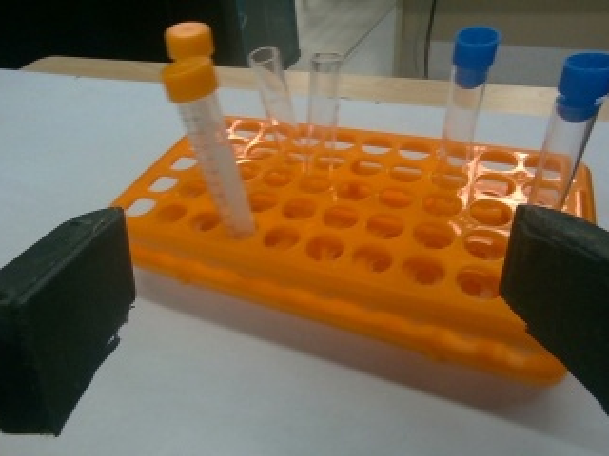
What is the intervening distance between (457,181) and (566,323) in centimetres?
15.3

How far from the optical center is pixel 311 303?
20.2 centimetres

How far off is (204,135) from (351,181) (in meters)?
0.090

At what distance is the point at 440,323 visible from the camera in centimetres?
17.5

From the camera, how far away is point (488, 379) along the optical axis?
0.191 m

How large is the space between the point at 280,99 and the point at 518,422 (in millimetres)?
186

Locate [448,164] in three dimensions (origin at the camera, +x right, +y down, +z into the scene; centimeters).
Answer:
(7.4, -3.3, 21.8)

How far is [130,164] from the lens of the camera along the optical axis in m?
0.358

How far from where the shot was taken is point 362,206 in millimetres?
212

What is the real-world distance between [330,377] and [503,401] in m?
0.076

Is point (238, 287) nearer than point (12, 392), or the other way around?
point (12, 392)

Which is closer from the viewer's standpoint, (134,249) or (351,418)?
(351,418)

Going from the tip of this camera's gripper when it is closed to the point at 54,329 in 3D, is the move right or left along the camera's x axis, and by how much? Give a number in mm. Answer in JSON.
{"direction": "left", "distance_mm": 43}

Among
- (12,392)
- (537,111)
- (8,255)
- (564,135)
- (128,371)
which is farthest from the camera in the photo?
(537,111)

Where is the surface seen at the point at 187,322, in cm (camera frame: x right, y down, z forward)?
(-6.6, 5.3, 22.9)

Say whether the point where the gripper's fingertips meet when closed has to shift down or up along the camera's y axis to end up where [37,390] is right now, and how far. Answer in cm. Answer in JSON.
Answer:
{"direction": "down", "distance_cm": 1.8}

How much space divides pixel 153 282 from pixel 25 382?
0.202m

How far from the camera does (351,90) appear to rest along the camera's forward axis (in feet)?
1.529

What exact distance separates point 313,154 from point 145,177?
104 mm

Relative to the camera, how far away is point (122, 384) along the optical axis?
0.666 ft

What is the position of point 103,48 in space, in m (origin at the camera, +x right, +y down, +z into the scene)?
(-0.671, -0.602, 1.346)

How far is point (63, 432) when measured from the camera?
0.615ft

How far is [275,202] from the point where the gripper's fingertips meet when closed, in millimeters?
116

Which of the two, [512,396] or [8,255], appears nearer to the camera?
[512,396]

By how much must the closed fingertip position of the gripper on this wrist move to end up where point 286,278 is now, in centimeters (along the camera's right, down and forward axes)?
(-1.3, 1.7, 8.4)

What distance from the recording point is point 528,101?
0.409 metres

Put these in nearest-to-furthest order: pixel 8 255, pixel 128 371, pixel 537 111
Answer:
1. pixel 128 371
2. pixel 8 255
3. pixel 537 111
